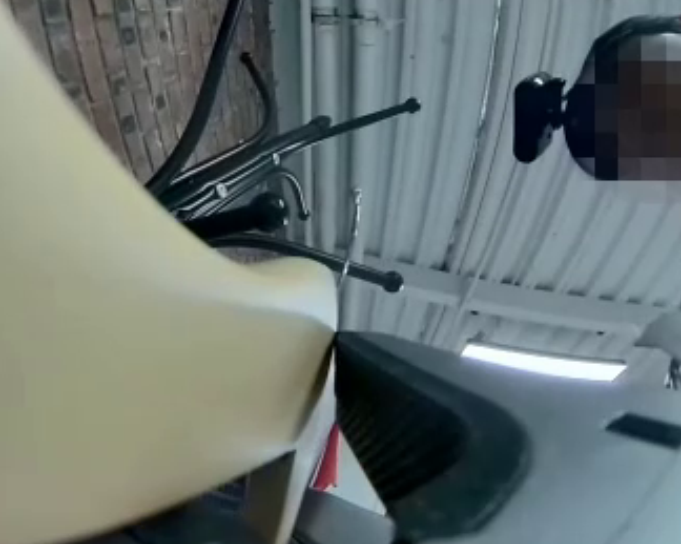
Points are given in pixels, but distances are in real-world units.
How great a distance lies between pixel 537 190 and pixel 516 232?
0.991ft

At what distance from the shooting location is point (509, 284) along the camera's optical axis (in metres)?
2.152

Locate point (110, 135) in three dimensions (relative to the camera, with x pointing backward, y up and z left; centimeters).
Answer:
(-57.9, 29.5, 54.5)

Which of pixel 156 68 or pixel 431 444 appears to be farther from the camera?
pixel 156 68

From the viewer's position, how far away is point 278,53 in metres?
1.143

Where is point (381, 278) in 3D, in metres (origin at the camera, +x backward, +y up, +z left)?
(-0.331, -0.007, -0.042)

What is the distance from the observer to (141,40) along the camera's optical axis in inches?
21.29

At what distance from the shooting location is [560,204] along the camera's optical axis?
1654 mm

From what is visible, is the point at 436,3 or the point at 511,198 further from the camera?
the point at 511,198

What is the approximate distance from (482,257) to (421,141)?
0.819 meters

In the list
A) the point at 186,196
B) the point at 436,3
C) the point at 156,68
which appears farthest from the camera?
the point at 436,3

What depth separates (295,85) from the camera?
122.8 cm

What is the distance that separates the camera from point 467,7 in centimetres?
109.7

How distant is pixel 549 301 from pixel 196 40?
97.37 inches

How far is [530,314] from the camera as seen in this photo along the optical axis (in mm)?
2059

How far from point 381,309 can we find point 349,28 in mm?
1962

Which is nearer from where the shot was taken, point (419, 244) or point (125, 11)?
point (125, 11)

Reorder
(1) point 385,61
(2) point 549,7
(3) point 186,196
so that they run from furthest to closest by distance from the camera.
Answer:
1. (1) point 385,61
2. (2) point 549,7
3. (3) point 186,196

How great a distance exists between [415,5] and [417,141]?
717 millimetres

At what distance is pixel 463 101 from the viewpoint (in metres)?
1.417

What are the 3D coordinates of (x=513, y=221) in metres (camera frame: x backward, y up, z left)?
(-1.807, 0.255, -1.040)

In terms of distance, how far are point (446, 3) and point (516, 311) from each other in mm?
1893

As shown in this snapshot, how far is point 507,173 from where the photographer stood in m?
1.610
